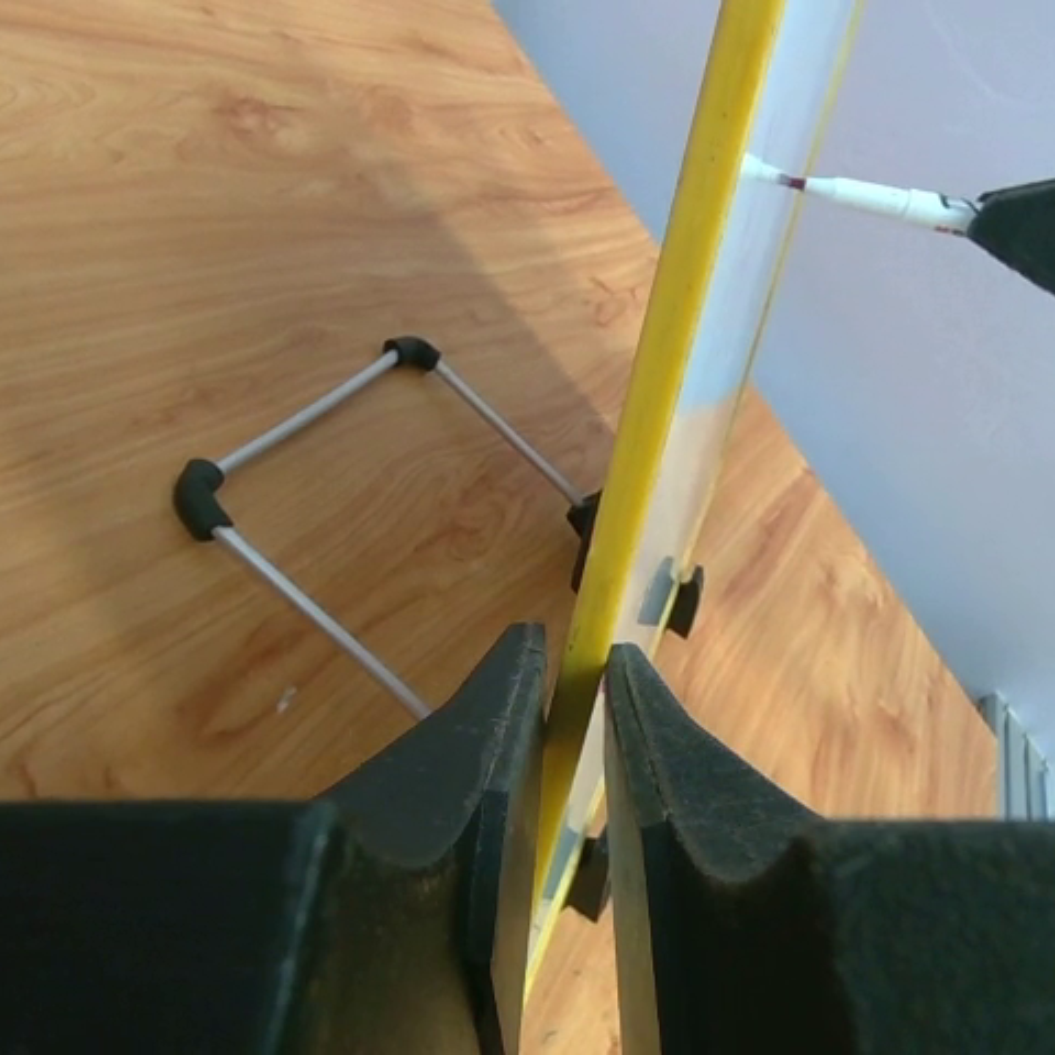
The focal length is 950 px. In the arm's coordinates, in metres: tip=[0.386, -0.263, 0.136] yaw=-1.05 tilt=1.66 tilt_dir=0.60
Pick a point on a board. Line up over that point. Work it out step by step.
Board: at (686, 341)
Spot straight below the gripper: (191, 909)
Offset right in the image ≈ -0.030 m (measured in the arm's xy plane; from this camera angle, the point appears right of the landing spot)
Offset up in the image ≈ -0.002 m
Image right, in the arm's axes = (cos(yaw), sin(yaw)) = (cos(-1.05), sin(-1.05)) = (0.498, -0.867)
Image up, in the arm's axes = (-sin(yaw), cos(yaw)) = (0.867, 0.498)
Move = offset right × image right + offset up × image up = -0.030 × (0.498, -0.867) + (-0.002) × (0.867, 0.498) = (-0.017, 0.025) m
Target = tip + move = (0.386, -0.263) + (-0.017, 0.025) = (0.369, -0.238) m
Length of the move = √((-0.017)² + 0.025²) = 0.030 m
Lined up before the move (within 0.02 m)? 0.030 ≥ 0.02, so no
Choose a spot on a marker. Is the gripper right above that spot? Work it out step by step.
Marker: at (933, 209)
Spot straight below the gripper: (191, 909)
Offset right in the image ≈ 0.068 m
Offset up in the image ≈ 0.159 m
Image right, in the arm's axes = (cos(yaw), sin(yaw)) = (cos(-1.05), sin(-1.05)) = (0.498, -0.867)
Image up, in the arm's axes = (-sin(yaw), cos(yaw)) = (0.867, 0.498)
Move = offset right × image right + offset up × image up = 0.068 × (0.498, -0.867) + 0.159 × (0.867, 0.498) = (0.172, 0.020) m
Target = tip + move = (0.386, -0.263) + (0.172, 0.020) = (0.558, -0.243) m
Length of the move = √(0.172² + 0.020²) = 0.173 m
Lined up (within 0.02 m)? 0.173 ≥ 0.02, so no
